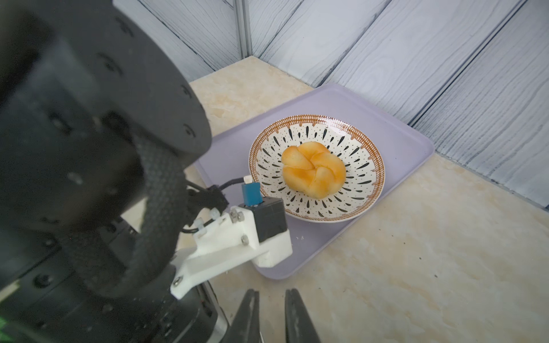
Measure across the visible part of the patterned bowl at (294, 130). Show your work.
Physical size: about 19.0 cm
Edges: (251, 146), (381, 190)
Apparent size = sqrt((381 - 251)^2 + (190 - 146)^2) = 137 px
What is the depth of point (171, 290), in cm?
10.1
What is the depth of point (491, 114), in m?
0.290
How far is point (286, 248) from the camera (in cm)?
14.5
